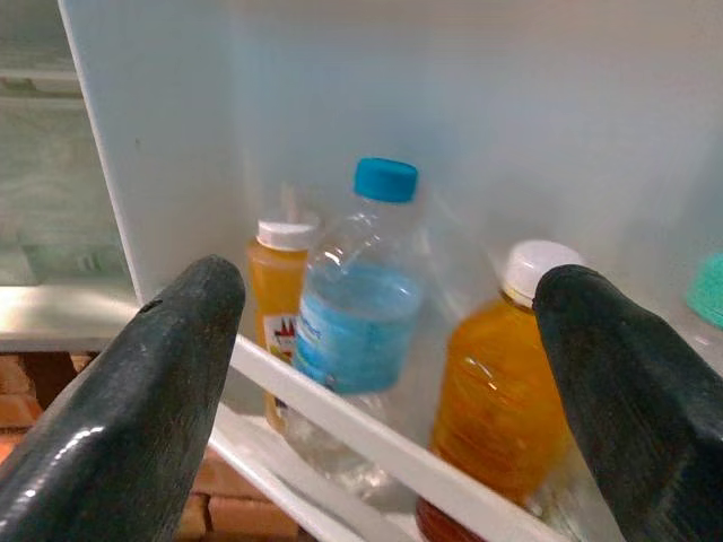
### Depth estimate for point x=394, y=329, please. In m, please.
0.209 meters

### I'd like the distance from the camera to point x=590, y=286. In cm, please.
8.6 centimeters

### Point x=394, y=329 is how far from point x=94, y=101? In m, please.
0.182 meters

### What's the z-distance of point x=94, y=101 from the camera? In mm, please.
223 millimeters

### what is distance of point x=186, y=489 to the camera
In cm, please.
7.2 centimeters

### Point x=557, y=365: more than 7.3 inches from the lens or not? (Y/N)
N

